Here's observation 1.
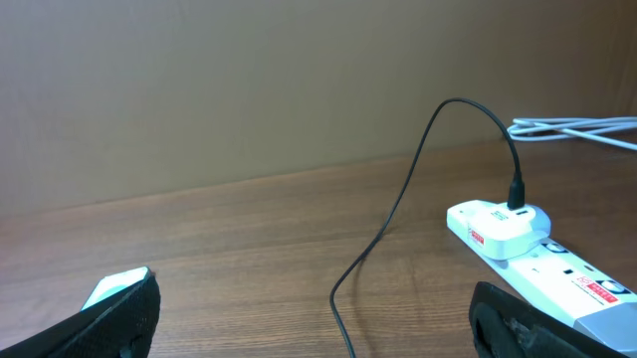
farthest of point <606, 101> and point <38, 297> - Point <606, 101>.
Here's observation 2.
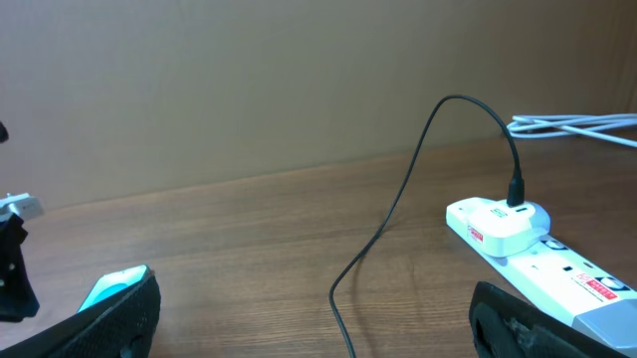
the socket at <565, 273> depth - 26.6 centimetres.
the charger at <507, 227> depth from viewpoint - 29.1 centimetres.
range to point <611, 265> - 29.3 centimetres.
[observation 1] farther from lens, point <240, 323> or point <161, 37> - Point <161, 37>.
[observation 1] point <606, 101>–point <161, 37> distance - 77.9 centimetres.
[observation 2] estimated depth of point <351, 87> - 56.9 centimetres.
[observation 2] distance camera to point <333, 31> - 53.1 centimetres.
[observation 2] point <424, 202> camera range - 44.4 centimetres.
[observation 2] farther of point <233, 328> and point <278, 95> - Point <278, 95>.
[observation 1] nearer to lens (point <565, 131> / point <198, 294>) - Point <198, 294>.
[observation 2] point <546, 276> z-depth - 26.9 centimetres.
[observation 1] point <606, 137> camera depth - 51.0 centimetres.
